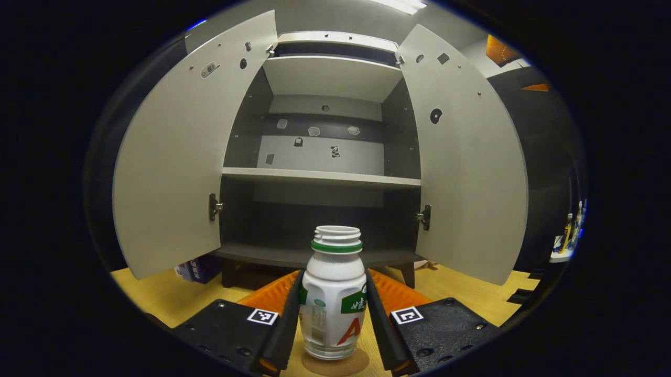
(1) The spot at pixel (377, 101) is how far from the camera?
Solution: approximately 66.7 cm
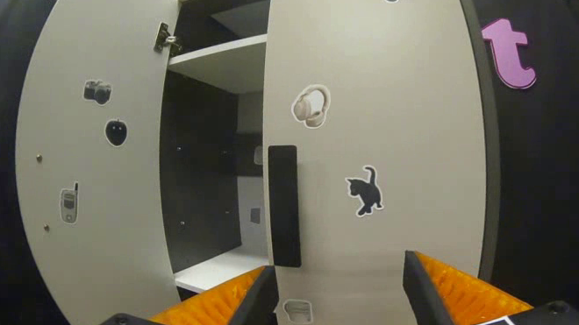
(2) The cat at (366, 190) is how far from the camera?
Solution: approximately 28.0 cm
